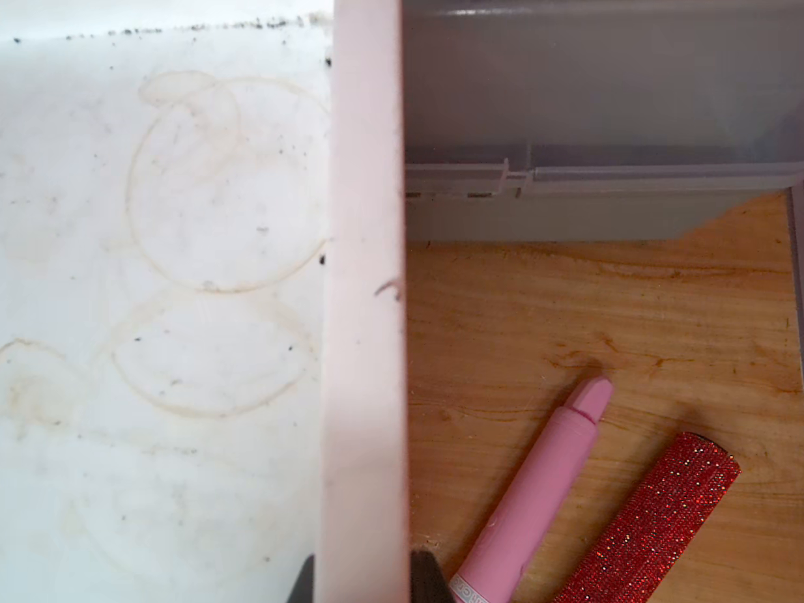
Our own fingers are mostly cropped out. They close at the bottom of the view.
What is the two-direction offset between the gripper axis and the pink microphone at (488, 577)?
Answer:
right 0.073 m, down 0.173 m
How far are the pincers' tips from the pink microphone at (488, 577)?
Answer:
approx 0.226 m
